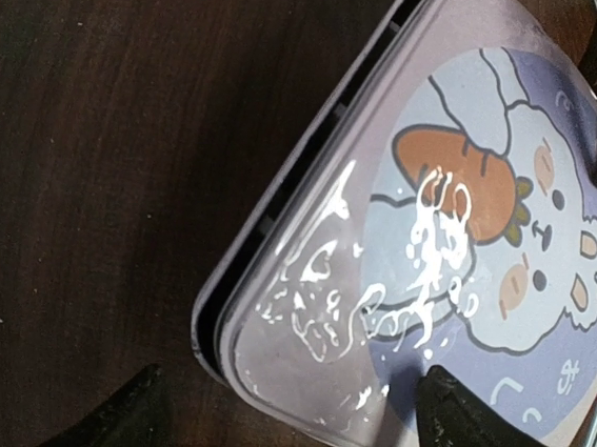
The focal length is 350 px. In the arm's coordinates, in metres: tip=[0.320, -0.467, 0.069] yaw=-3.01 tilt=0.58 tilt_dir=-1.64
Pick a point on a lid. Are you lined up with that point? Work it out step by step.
Lid: pixel (493, 206)
Going straight down, the gripper lands at: (293, 388)
Offset right in the picture ≈ 0.061 m
Offset up in the picture ≈ 0.052 m
Picture right, in the arm's axes = (cos(yaw), sin(yaw)) = (cos(-3.01), sin(-3.01)) = (-0.991, -0.131)
Picture up, in the arm's axes = (-sin(yaw), cos(yaw)) = (0.131, -0.991)
Move = offset right × picture right + offset up × picture up = 0.061 × (-0.991, -0.131) + 0.052 × (0.131, -0.991) = (-0.054, -0.060) m
New position = tip + move = (0.320, -0.467) + (-0.054, -0.060) = (0.266, -0.527) m
Distance to move = √((-0.054)² + (-0.060)²) = 0.081 m
Lined up (within 0.02 m)? 0.081 ≥ 0.02, so no
